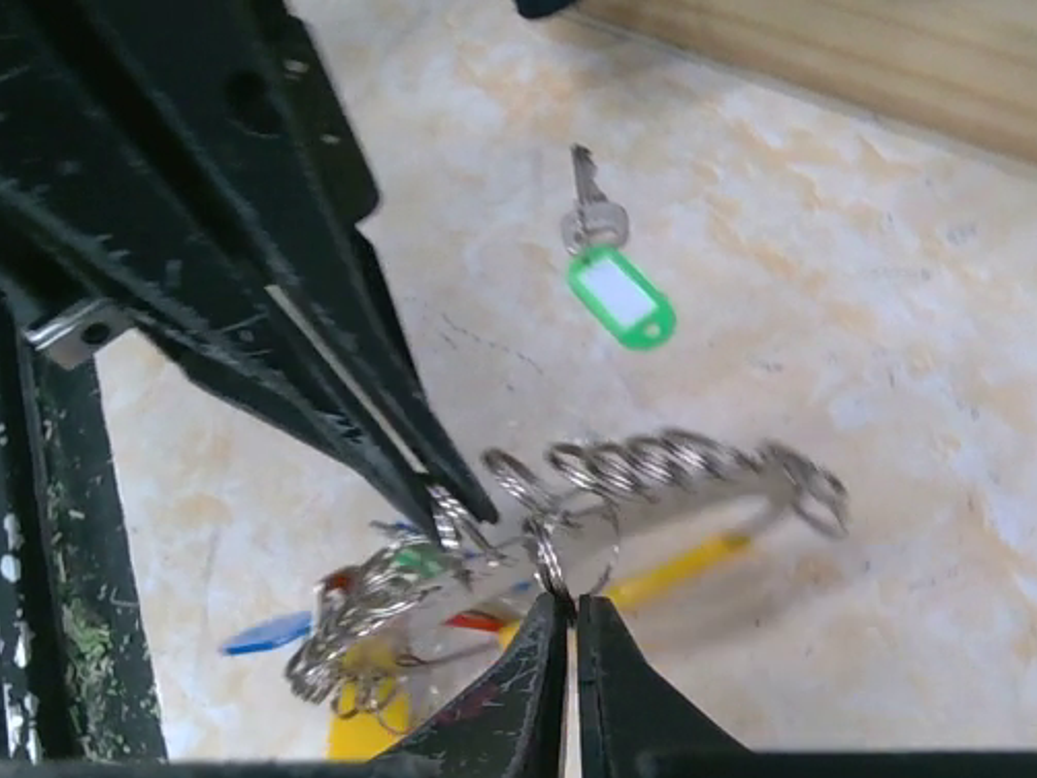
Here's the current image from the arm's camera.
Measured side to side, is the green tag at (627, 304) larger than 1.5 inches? Nope
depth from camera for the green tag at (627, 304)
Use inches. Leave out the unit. 11
